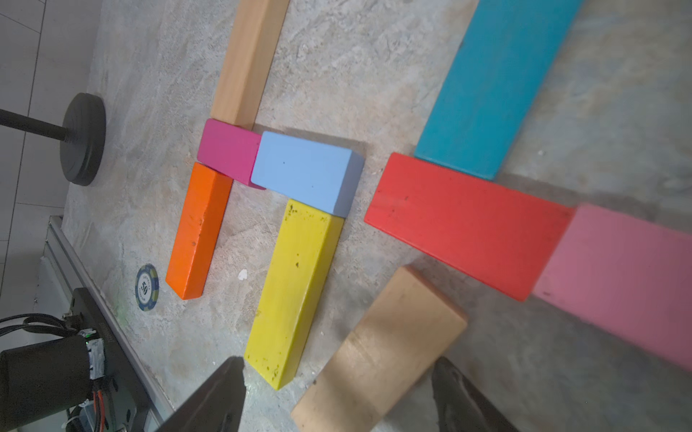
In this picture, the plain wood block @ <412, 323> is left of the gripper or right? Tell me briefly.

Right.

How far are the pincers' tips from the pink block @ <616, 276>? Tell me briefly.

It's 89 mm.

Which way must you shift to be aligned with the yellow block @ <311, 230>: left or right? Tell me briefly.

That's left.

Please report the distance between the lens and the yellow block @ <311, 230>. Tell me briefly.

Approximately 118 mm.

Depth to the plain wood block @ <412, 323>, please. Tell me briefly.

I'd say 92 mm.

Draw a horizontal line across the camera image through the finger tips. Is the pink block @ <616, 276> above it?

Yes.

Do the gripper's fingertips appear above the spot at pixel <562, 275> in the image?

No.

